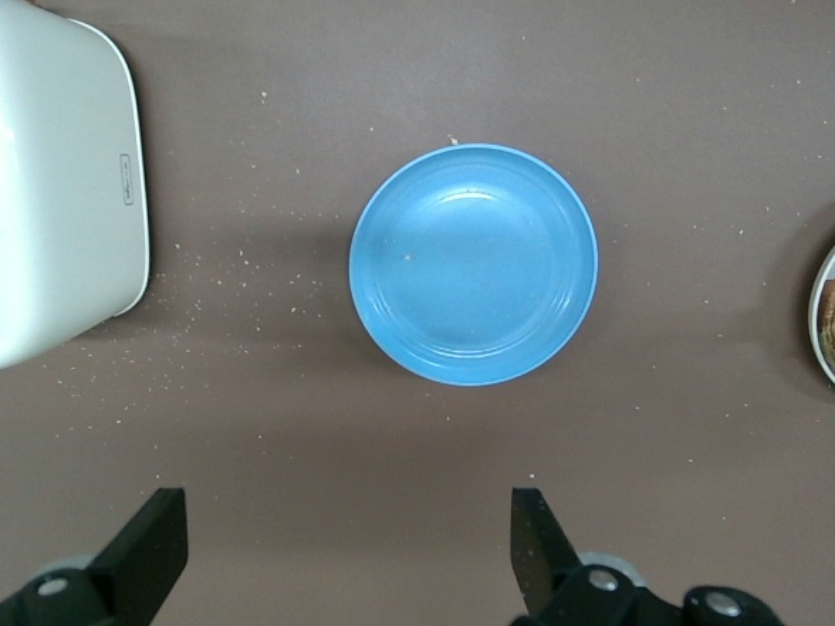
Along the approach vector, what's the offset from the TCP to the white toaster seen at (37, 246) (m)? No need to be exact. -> 0.15m
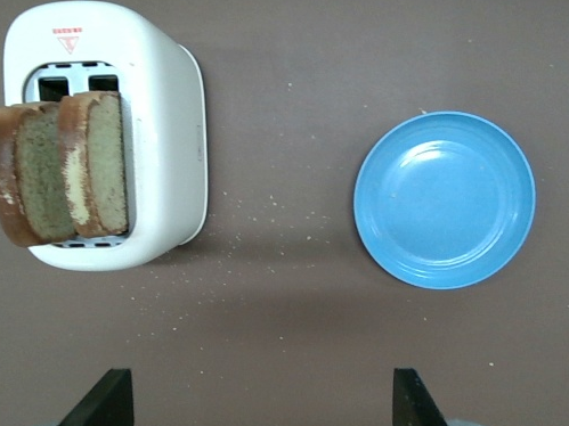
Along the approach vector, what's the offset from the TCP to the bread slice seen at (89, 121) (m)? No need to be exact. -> 0.14m
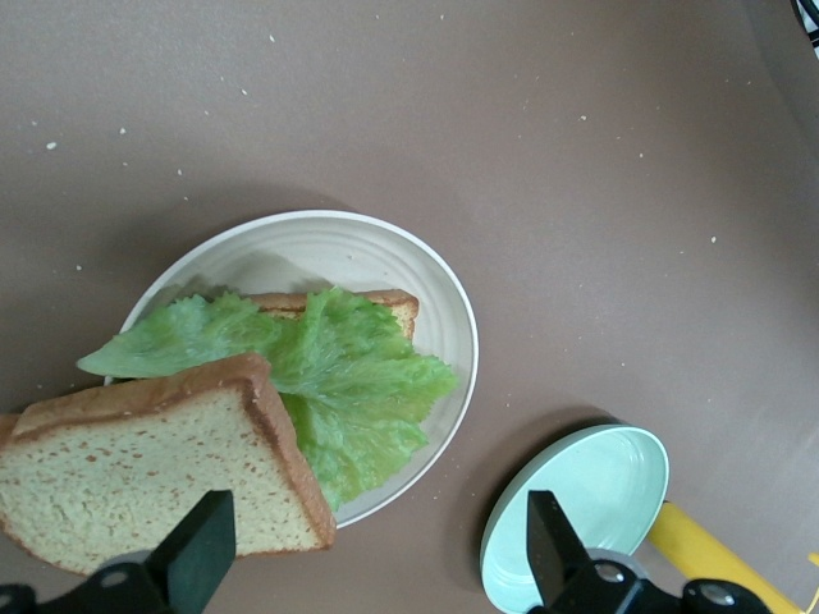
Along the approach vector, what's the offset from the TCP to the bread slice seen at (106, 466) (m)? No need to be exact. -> 0.05m
